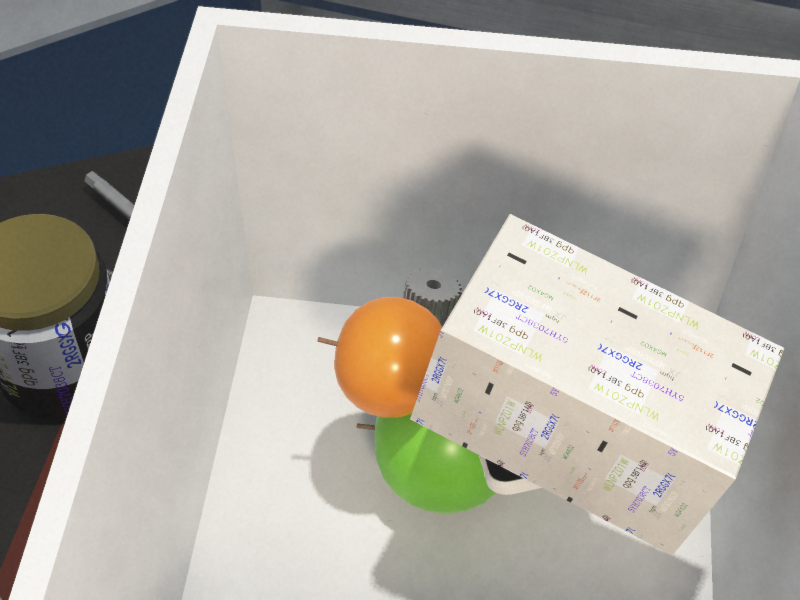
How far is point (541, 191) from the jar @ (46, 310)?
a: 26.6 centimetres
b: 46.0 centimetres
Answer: a
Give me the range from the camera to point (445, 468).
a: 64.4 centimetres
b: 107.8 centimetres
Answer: a
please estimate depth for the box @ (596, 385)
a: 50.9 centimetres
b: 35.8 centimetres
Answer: a
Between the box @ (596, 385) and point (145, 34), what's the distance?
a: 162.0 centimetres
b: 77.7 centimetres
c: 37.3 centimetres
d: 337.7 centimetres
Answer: a
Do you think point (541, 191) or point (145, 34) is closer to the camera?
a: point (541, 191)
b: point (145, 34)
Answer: a
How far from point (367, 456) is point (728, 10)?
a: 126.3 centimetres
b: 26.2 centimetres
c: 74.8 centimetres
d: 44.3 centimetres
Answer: a
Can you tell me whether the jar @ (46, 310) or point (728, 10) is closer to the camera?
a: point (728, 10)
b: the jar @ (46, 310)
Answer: b
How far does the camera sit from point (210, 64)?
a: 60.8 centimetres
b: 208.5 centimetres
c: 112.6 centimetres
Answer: a
